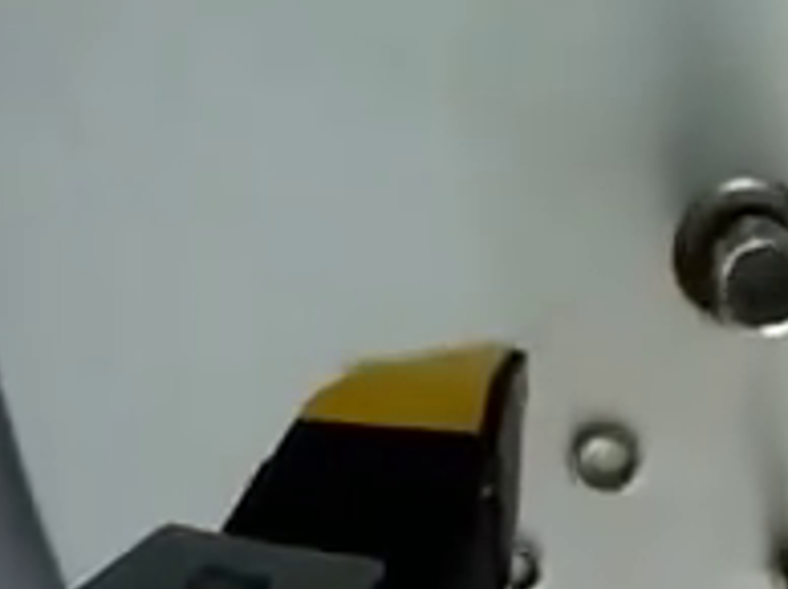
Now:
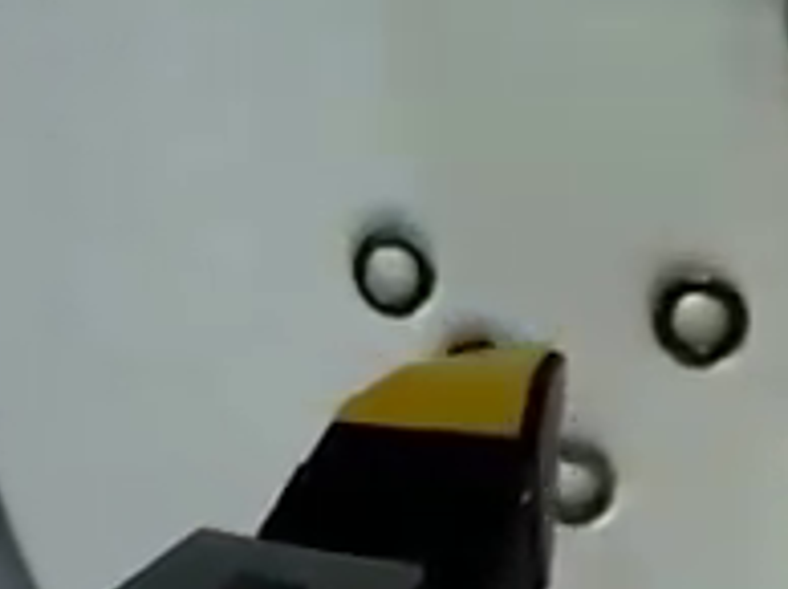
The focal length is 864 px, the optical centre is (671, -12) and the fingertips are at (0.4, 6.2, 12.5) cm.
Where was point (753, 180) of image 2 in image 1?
[645, 361]
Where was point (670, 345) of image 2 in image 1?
[582, 474]
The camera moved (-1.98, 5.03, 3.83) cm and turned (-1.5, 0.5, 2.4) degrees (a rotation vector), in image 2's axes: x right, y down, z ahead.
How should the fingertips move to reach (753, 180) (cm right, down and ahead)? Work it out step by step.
Same point in image 1: (645, 361)
Lens distortion: too large to triangulate
Depth ≈ 17.0 cm
Right of the camera = (x - centre x) * depth / focal length = (753 - 671) * 17.0 / 864 = 1.6 cm
Down from the camera = (y - centre y) * depth / focal length = (180 - (-12)) * 17.0 / 864 = 3.8 cm
From the fingertips = (right, down, depth) - fingertips = (1.6, 3.8, 17.0) - (0.4, 6.2, 12.5) = (1.2, -2.4, 4.5) cm
Between the fingers? no
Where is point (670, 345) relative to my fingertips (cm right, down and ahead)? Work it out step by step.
Same point in image 1: (582, 474)
Lens distortion: too large to triangulate
Depth ≈ 16.4 cm
Right of the camera ≈ 0.0 cm
Down from the camera ≈ 7.2 cm
From the fingertips = (right, down, depth) - fingertips = (0.0, 7.2, 16.4) - (0.4, 6.2, 12.5) = (-0.4, 1.0, 3.9) cm
Between the fingers? no
